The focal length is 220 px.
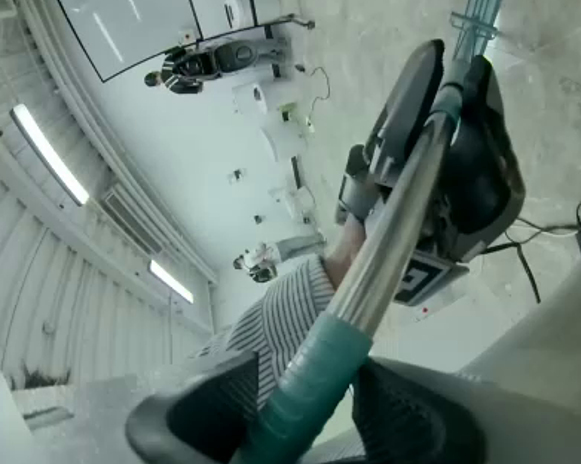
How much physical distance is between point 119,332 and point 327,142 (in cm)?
305.6

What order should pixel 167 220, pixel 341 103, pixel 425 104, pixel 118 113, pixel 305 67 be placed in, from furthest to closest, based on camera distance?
pixel 167 220 → pixel 118 113 → pixel 305 67 → pixel 341 103 → pixel 425 104

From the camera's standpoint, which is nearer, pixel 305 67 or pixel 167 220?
pixel 305 67

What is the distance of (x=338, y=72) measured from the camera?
4.436 feet

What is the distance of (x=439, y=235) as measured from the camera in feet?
0.440

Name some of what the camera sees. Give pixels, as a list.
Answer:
- teal grip [308, 399]

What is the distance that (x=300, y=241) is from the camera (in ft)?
12.614

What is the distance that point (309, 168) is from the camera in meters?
3.155

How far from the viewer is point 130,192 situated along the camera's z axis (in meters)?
2.836

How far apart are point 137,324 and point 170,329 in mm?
635

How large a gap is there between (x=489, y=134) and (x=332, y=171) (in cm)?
229.5

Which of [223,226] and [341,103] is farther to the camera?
[223,226]

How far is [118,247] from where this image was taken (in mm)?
2571

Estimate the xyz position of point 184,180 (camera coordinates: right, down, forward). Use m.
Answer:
(-1.705, -0.835, 3.438)

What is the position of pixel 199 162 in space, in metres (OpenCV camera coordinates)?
(-1.409, -1.077, 3.316)

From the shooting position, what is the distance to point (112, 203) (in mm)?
2534

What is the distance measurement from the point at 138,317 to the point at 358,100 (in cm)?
330.2

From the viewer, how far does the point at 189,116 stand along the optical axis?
2.822m
